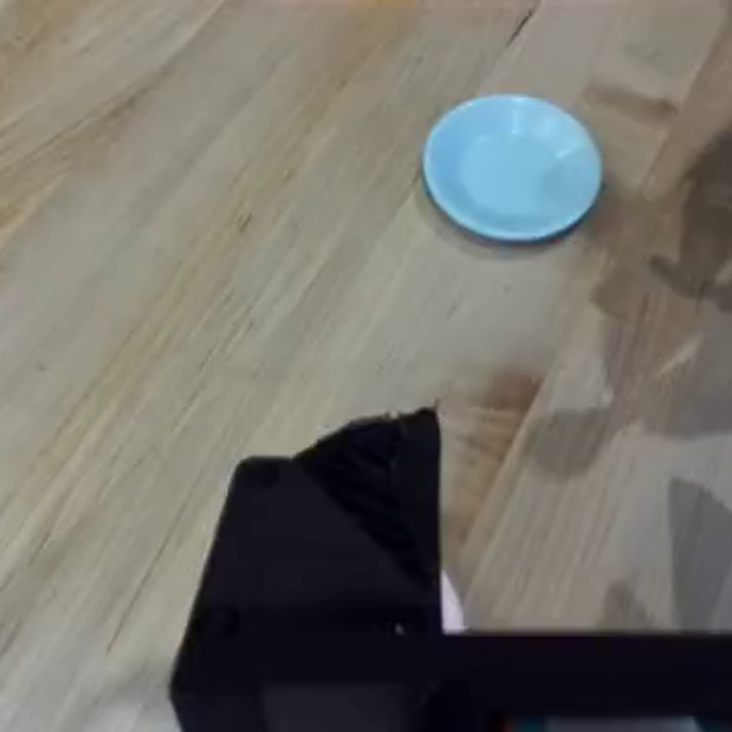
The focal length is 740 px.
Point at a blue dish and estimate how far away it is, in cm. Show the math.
Location: (513, 159)
Opposite edges: (423, 168), (600, 168)
Size in the image = 600 - 423 = 177 px
Physical size: about 7.9 cm
Depth = focal length * physical size / size in the image = 740 * 7.9 / 177 = 33.0 cm
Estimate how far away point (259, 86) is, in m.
0.35
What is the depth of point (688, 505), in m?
0.28
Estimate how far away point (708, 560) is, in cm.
27.5
